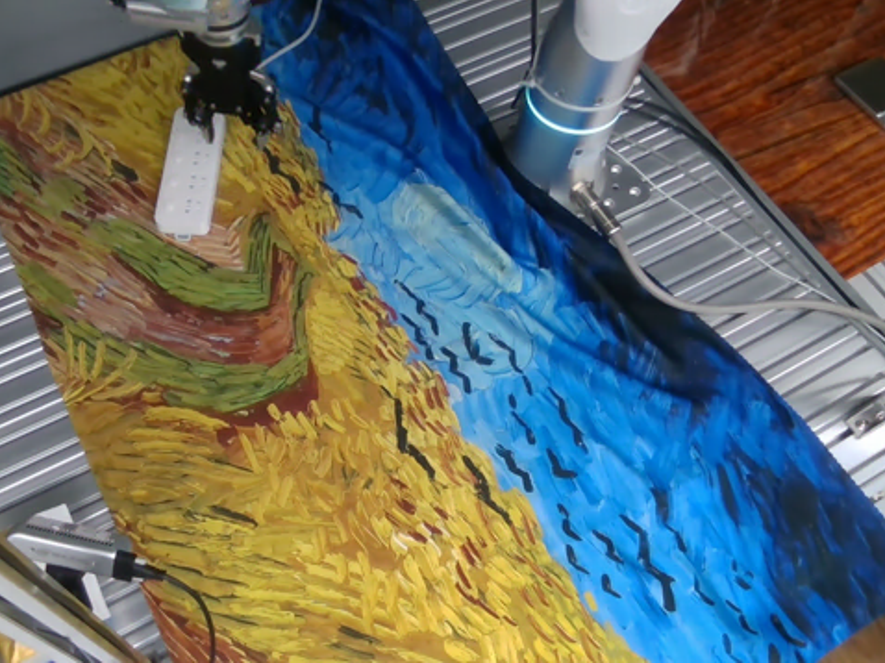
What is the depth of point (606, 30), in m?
0.933
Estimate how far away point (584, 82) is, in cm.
100.8
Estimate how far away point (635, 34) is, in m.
0.942
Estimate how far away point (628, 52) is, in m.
0.970
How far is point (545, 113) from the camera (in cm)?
108.0
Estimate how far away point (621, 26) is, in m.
0.927
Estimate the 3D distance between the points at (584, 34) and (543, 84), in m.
0.111
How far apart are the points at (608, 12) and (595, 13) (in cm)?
1.3
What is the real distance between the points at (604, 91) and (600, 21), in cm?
11.5
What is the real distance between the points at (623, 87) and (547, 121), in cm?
10.1
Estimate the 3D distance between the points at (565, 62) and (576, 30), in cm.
5.1
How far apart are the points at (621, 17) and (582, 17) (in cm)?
4.0
